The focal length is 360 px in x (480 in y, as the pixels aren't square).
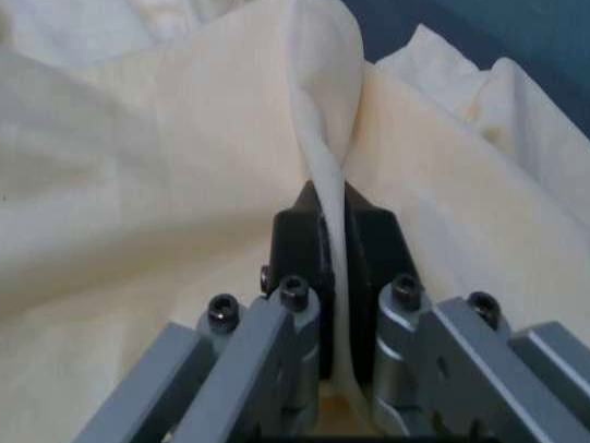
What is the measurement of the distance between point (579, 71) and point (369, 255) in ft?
1.148

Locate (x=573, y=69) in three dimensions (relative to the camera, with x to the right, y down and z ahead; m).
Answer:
(0.259, -0.106, 0.326)

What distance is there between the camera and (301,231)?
0.356 feet

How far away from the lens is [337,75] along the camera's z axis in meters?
0.161

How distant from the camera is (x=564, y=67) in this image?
33.0cm

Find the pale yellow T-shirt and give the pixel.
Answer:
(111,163)

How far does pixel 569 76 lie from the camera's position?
13.01 inches

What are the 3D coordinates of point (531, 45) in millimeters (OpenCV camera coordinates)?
(230, -128, 339)

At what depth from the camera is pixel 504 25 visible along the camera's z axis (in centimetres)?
34.8

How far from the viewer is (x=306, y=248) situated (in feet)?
0.338

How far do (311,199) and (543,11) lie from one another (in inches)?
13.07

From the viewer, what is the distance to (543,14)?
0.324 meters

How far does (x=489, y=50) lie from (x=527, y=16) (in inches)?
1.60

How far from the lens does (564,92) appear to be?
33.5cm
